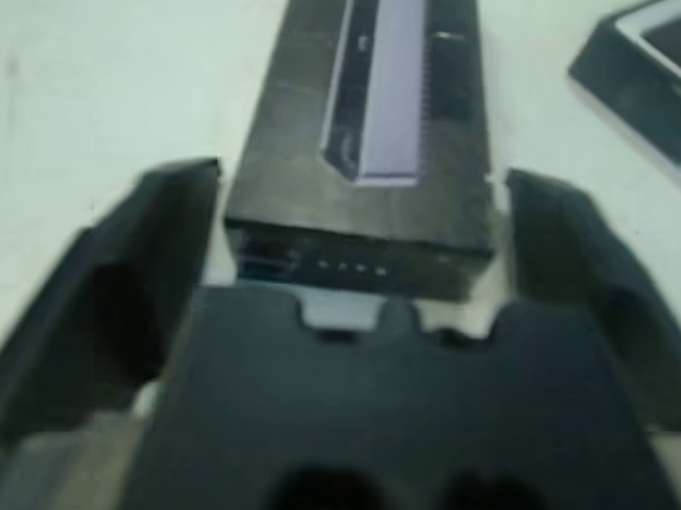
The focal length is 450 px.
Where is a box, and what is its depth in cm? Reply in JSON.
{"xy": [361, 193], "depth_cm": 8.9}
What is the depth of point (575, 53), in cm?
16.5
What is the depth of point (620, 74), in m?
0.141
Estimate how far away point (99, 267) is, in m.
0.070
